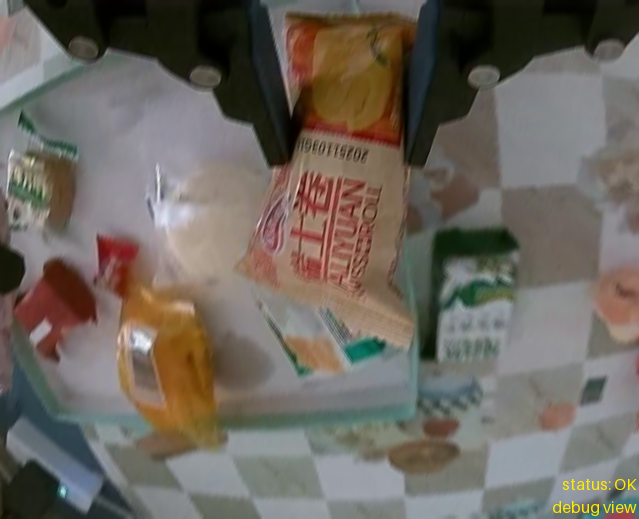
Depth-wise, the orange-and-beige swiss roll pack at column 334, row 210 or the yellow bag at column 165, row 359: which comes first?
It looks like the orange-and-beige swiss roll pack is nearer.
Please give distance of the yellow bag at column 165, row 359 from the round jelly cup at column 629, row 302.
Around 262 mm, point to point.
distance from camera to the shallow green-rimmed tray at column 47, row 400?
273 mm or so.
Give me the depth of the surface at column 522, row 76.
Looks like 179 mm.
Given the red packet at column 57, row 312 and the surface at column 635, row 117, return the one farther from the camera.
My answer is the red packet at column 57, row 312.
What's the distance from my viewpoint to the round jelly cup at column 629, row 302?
Maybe 187 mm.
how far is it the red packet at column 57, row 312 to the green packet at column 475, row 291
I'd say 256 mm.
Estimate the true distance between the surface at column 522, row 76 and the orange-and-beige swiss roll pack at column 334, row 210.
Somewhere around 146 mm.
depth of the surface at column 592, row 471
Its depth is about 271 mm.
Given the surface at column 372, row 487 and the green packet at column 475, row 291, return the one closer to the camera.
Closer: the green packet at column 475, row 291
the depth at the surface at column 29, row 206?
Looks like 213 mm.
